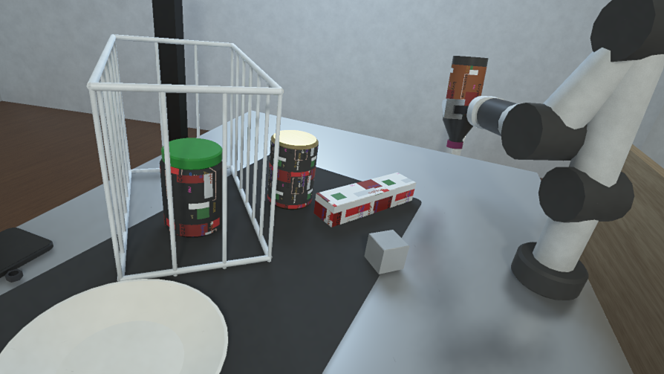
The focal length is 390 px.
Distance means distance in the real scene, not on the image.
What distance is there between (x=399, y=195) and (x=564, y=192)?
257 millimetres

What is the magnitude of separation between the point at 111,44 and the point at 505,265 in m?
0.613

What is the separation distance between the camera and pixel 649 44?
1.249ft

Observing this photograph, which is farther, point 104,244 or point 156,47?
point 156,47

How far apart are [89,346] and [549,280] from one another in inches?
20.37

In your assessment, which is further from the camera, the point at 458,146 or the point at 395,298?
the point at 458,146

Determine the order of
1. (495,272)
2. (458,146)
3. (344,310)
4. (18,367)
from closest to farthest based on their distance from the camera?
(18,367) < (344,310) < (495,272) < (458,146)

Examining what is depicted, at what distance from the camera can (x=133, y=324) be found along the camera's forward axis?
38.0cm

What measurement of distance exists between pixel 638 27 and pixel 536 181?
0.529m

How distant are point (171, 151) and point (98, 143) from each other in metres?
0.127

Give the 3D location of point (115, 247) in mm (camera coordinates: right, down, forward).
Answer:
(-227, 64, 408)

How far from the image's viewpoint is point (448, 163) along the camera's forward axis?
896 mm

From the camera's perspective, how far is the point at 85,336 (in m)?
0.361

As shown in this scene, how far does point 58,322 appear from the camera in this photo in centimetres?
35.6

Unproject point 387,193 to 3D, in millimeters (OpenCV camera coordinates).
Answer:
(92, 11, 640)

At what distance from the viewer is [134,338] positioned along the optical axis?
1.201 ft

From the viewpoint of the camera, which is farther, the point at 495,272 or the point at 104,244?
the point at 495,272

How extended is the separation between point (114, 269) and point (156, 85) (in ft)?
0.758

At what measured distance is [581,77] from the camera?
42.9 cm

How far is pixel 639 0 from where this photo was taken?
38.1cm

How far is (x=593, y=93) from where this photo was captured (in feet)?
1.387

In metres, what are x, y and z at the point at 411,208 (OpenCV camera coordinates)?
(0.138, 0.037, 0.672)

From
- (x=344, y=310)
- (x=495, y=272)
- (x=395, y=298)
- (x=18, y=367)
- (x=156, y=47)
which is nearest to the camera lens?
(x=18, y=367)
